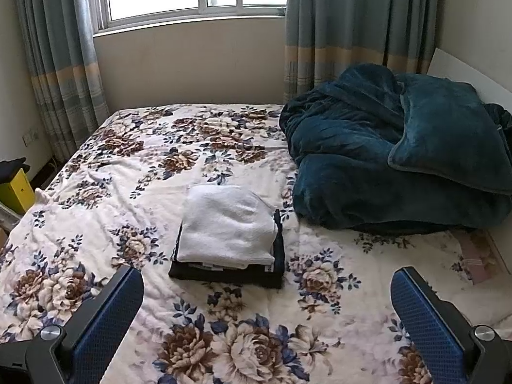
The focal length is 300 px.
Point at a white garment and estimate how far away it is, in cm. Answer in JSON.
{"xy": [229, 228], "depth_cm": 78.9}
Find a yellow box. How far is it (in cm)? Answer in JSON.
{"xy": [16, 193], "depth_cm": 134.1}
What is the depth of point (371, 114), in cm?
97.2
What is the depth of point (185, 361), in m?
0.58
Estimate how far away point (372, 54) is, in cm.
157.6
